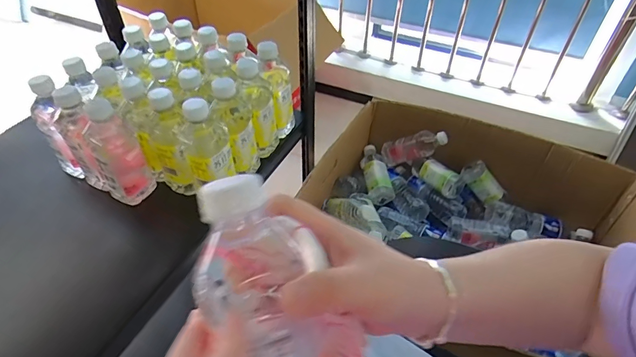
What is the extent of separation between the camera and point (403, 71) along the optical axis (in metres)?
1.633

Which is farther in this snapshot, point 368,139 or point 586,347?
point 368,139

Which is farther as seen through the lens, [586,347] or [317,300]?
[586,347]

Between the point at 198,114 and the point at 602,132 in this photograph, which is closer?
the point at 198,114

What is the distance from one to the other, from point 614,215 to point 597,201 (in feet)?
0.139

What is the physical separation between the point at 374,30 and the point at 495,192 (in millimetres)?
1067

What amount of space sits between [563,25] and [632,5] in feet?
0.655

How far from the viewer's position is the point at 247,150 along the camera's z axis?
0.610m

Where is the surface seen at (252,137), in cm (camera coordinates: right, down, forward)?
(-10.2, -6.5, 61.8)

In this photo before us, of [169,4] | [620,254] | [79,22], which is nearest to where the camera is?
[620,254]

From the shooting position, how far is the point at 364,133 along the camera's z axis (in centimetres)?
105.8

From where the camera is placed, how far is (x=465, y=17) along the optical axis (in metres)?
2.465

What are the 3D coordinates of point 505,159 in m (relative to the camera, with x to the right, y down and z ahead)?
(0.450, -0.046, 0.946)

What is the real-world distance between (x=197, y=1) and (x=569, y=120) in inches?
64.99

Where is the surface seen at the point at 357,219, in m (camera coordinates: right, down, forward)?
(0.085, 0.088, 0.853)

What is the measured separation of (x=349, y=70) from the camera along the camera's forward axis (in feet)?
5.476

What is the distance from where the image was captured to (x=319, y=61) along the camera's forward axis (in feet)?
5.570

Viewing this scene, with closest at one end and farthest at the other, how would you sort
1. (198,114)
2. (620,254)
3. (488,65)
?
(620,254) → (198,114) → (488,65)

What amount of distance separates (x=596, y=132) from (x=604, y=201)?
24.68 inches

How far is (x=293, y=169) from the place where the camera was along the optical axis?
143.4cm

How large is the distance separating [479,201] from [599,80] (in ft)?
2.824

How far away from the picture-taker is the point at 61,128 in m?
0.562

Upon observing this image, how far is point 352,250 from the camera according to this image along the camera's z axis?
0.230 metres
